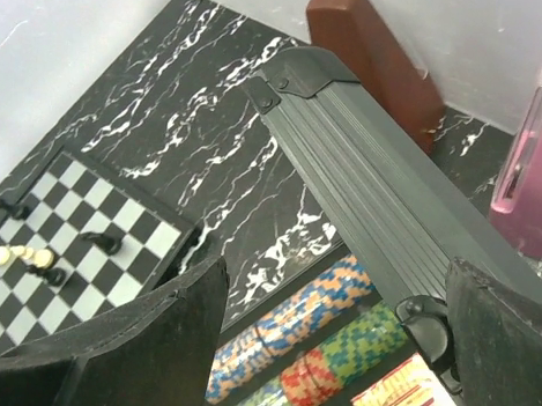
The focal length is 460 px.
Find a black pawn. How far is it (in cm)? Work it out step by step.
Position in the image: (111, 243)
Endpoints: (80, 235), (119, 248)
Size in the image = √((119 - 80)² + (248 - 235)²) = 41 px
Physical size ≈ 4.5 cm
Depth = focal length × physical size / size in the image = 460 × 4.5 / 41 = 50.5 cm
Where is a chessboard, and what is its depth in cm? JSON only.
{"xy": [73, 197], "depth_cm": 60.7}
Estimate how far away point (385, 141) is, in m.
0.20
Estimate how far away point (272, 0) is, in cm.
58.7
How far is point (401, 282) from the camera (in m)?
0.18
